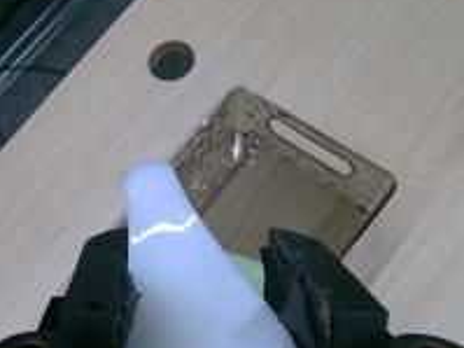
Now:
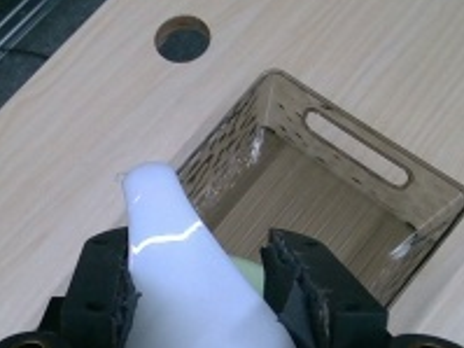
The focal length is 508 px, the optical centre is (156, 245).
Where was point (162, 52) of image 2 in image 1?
[154, 72]
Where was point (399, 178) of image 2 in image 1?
[346, 169]
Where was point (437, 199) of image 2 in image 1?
[375, 185]
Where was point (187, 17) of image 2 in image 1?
[175, 42]
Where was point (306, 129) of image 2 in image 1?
[272, 133]
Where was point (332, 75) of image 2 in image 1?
[296, 86]
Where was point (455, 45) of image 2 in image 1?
[400, 55]
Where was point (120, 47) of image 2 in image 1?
[119, 70]
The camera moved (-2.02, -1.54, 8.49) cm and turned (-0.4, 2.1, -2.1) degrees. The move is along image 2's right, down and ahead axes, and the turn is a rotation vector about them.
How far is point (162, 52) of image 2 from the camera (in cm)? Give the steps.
Match in image 1: (154, 72)
Lens distortion: small
With the camera's turn undone = (154, 72) rotated by (0.4, -2.1, 2.1) degrees = (142, 68)
Shift in x = 142 - 162 = -20 px
Pixels from centre = 142 - 156 = -14 px
Depth = (focal length * move right - pixels from centre * move ahead) / shift = (508 * (-2.02) - (-14) * 8.49) / (-20) = (-1026.16 - (-118.86)) / (-20) = -907.3 / (-20) = 45.4 cm
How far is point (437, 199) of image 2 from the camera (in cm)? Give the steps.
Match in image 1: (375, 185)
Lens distortion: small
With the camera's turn undone = (375, 185) rotated by (0.4, -2.1, 2.1) degrees = (355, 190)
Shift in x = 355 - 437 = -82 px
Pixels from centre = 355 - 156 = 199 px
Depth = (focal length * move right - pixels from centre * move ahead) / shift = (508 * (-2.02) - 199 * 8.49) / (-82) = (-1026.16 - 1689.51) / (-82) = -2715.67 / (-82) = 33.1 cm
